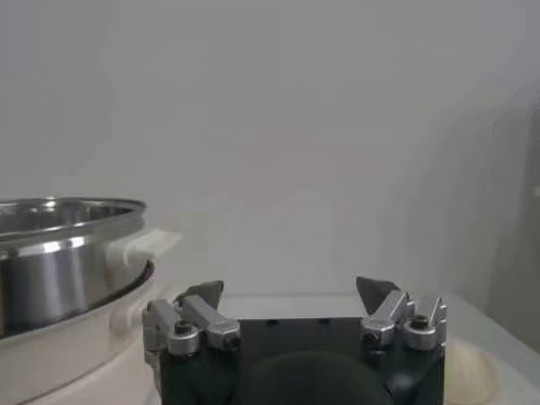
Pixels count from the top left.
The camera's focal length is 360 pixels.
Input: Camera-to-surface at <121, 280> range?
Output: 13.2 inches.
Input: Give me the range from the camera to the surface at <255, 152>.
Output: 26.5 inches.
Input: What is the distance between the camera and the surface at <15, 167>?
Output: 25.9 inches.
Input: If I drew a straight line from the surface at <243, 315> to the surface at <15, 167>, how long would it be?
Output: 19.0 inches.
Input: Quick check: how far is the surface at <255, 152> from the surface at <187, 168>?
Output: 5.1 inches.
